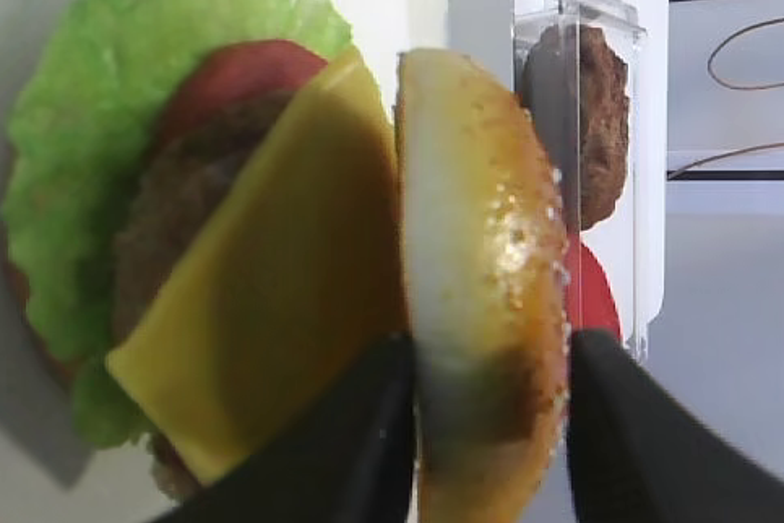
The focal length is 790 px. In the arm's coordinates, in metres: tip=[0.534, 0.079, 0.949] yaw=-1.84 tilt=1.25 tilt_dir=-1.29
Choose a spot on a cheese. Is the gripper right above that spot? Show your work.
Cheese: at (275, 275)
Spot straight below the gripper: (140, 412)
Offset right in the picture ≈ -0.004 m
Offset up in the picture ≈ 0.023 m
Picture right, in the arm's axes = (cos(yaw), sin(yaw)) = (cos(-1.84), sin(-1.84)) = (-0.266, -0.964)
Picture up, in the arm's axes = (-sin(yaw), cos(yaw)) = (0.964, -0.266)
Move = offset right × picture right + offset up × picture up = -0.004 × (-0.266, -0.964) + 0.023 × (0.964, -0.266) = (0.023, -0.002) m
New position = tip + move = (0.534, 0.079) + (0.023, -0.002) = (0.557, 0.077) m
Length of the move = √(0.023² + (-0.002)²) = 0.023 m
Lined up (within 0.02 m)? 0.023 ≥ 0.02, so no
